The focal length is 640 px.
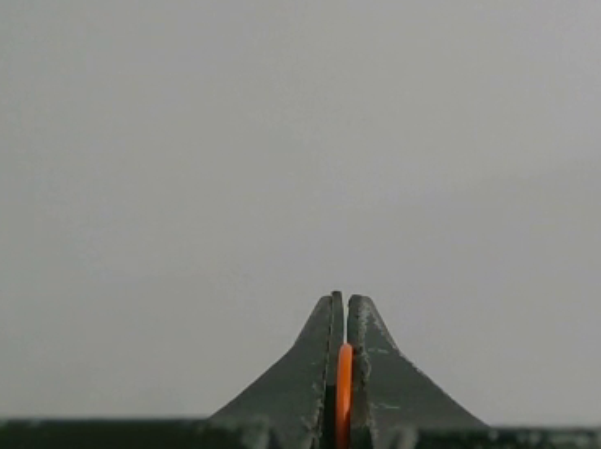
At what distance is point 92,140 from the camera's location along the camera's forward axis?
0.932 feet

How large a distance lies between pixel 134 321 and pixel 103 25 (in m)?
0.131

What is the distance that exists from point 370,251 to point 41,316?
158 mm

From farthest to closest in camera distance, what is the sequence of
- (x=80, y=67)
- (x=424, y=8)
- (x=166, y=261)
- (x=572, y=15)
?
(x=572, y=15)
(x=424, y=8)
(x=166, y=261)
(x=80, y=67)

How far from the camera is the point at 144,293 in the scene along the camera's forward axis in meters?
0.299

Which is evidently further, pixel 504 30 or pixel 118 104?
pixel 504 30

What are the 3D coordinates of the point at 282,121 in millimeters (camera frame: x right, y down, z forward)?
(-8, -49, 307)

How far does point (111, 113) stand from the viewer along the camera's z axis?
0.285 m

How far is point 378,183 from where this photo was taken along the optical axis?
326mm

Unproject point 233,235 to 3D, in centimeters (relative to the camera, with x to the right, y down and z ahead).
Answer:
(-3.1, 0.5, 30.7)

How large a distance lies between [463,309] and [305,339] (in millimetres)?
258

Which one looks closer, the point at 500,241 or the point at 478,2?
the point at 478,2

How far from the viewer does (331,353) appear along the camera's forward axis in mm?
105

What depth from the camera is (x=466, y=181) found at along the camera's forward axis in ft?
1.119

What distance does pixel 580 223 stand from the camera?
369 millimetres

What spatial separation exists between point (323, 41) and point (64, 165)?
13.1 cm

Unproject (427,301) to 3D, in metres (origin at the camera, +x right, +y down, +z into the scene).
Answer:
(0.070, 0.042, 0.344)

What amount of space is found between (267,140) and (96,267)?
3.81 inches

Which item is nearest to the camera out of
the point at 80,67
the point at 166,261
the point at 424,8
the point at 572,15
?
the point at 80,67

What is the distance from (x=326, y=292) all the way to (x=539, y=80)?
0.551ft

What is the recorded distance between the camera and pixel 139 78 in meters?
0.286

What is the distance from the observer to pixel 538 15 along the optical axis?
342 millimetres
